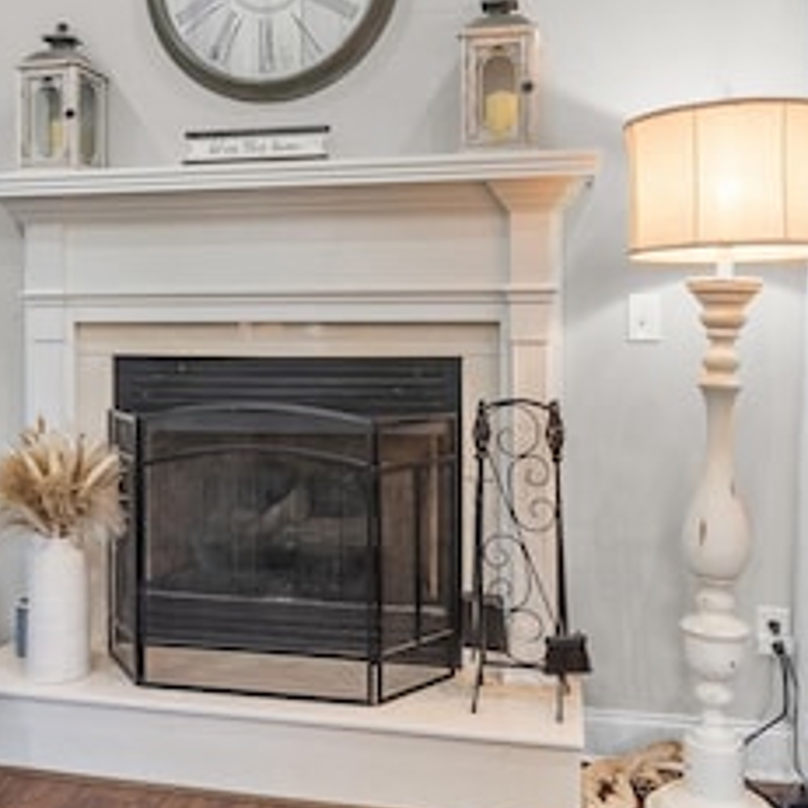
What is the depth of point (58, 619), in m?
2.719
